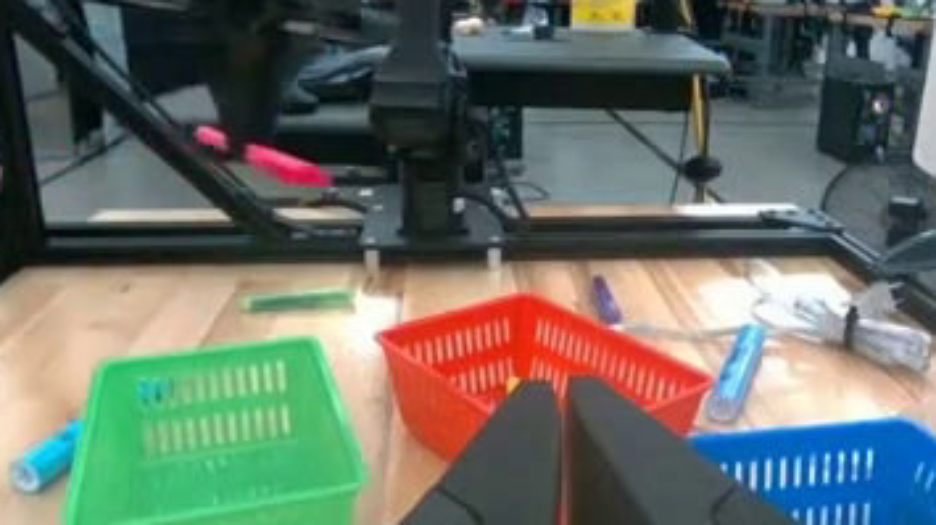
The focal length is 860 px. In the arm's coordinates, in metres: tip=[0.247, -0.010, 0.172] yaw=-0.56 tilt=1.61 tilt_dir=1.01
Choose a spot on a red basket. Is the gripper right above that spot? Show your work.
Red basket: at (526, 339)
Spot straight below the gripper: below the image
Offset right in the image ≈ 0.021 m
Offset up in the image ≈ 0.384 m
Image right, in the arm's axes = (cos(yaw), sin(yaw)) = (cos(-0.56), sin(-0.56)) = (0.847, -0.531)
Image up, in the arm's axes = (-sin(yaw), cos(yaw)) = (0.531, 0.847)
Move = offset right × image right + offset up × image up = 0.021 × (0.847, -0.531) + 0.384 × (0.531, 0.847) = (0.222, 0.314) m
Goal = tip + move = (0.247, -0.010) + (0.222, 0.314) = (0.469, 0.304) m
Length of the move = √(0.222² + 0.314²) = 0.385 m
Lined up (within 0.02 m)? 0.385 ≥ 0.02, so no
